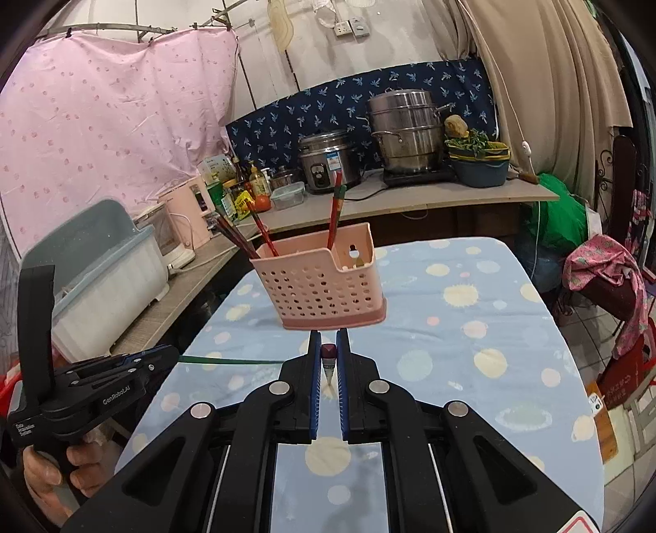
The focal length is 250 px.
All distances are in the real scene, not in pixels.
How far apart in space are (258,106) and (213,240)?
3.069 ft

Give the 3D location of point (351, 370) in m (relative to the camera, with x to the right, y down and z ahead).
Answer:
(0.008, 0.033, 0.085)

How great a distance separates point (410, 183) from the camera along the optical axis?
87.8 centimetres

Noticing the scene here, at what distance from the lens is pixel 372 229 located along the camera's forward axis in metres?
0.868

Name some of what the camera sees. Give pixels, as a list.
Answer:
- green chopstick (221, 361)
- dark red chopstick (328, 361)

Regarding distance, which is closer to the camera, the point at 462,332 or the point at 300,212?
the point at 462,332

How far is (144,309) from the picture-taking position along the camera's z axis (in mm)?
536

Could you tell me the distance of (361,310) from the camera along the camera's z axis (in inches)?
15.35

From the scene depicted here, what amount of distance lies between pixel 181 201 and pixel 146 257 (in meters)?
0.347

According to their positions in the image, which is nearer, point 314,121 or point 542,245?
point 542,245

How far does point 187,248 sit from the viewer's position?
0.820m

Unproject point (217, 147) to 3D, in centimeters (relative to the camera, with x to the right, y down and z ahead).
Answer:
(-63.5, -72.2, 120.1)

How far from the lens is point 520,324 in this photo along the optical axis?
0.953ft

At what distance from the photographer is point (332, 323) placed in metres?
0.412

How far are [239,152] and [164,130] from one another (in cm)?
54.3

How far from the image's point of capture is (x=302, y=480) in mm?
211

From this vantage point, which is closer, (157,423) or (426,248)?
(157,423)

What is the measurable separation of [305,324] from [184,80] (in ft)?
4.299
